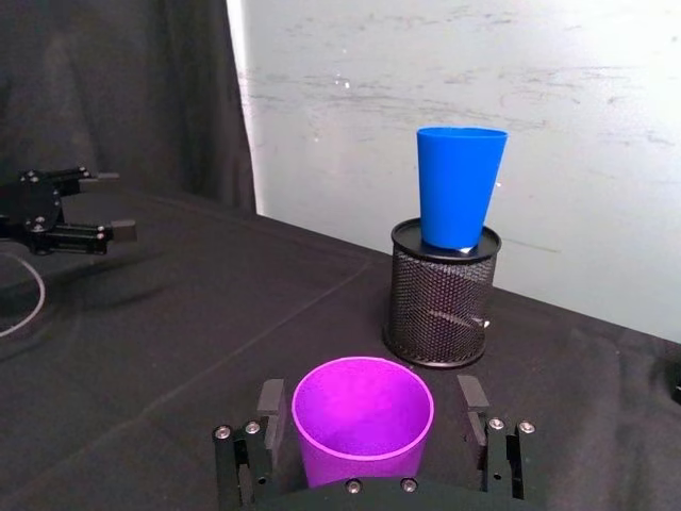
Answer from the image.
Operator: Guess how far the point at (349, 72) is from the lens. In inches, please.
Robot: Around 31.6 in.
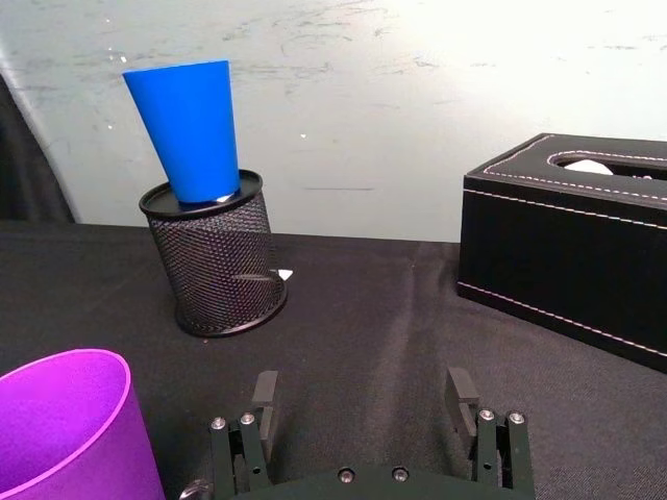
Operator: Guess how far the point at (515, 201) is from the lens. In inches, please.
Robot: Around 9.7 in.
